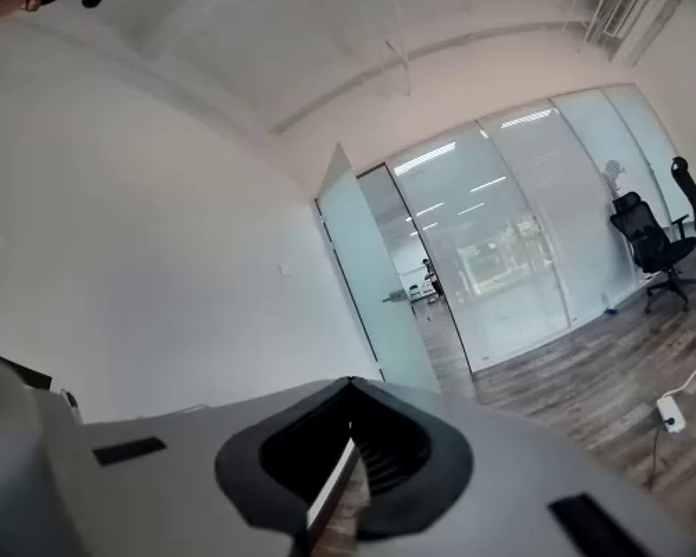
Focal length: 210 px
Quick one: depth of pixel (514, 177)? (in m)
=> The camera is 1.65 m from pixel (514, 177).
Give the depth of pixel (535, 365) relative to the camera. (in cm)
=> Somewhere near 136 cm.
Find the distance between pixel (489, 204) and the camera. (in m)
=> Maybe 1.76 m.
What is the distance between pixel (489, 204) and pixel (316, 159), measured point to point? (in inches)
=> Just about 78 in.
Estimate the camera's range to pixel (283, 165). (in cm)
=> 206 cm.
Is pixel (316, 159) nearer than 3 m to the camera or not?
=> yes
